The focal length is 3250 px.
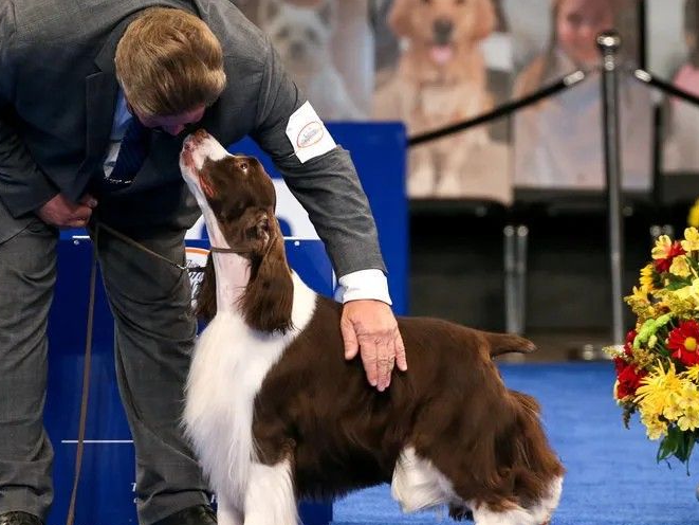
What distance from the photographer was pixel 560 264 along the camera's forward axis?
21077 mm

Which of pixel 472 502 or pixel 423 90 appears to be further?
pixel 423 90

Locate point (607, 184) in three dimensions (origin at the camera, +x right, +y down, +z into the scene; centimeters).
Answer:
(143, -43, 1804)

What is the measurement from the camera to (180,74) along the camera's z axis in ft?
21.9

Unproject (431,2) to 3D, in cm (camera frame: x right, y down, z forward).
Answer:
(53, -168, 2104)

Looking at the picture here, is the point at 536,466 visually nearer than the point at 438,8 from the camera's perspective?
Yes

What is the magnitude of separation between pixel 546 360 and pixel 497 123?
3.08 m

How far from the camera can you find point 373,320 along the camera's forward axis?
7313mm

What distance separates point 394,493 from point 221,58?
116cm

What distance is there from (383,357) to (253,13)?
45.7ft

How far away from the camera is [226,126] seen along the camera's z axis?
24.0 feet

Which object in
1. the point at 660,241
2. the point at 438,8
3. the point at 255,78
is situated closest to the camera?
the point at 255,78

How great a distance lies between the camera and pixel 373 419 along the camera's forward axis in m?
7.40

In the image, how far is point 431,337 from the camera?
24.7 feet

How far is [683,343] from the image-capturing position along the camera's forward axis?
8.51m

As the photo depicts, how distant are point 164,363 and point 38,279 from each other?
0.46 meters

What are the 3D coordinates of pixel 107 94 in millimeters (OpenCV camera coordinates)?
(-533, -369, 7155)

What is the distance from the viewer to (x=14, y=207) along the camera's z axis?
7.87 meters

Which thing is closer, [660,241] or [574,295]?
[660,241]

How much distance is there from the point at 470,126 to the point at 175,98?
12.3m

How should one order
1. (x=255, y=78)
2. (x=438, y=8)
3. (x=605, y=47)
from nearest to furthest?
1. (x=255, y=78)
2. (x=605, y=47)
3. (x=438, y=8)

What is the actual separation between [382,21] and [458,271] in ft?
5.55

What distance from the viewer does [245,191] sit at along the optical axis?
7.23 m
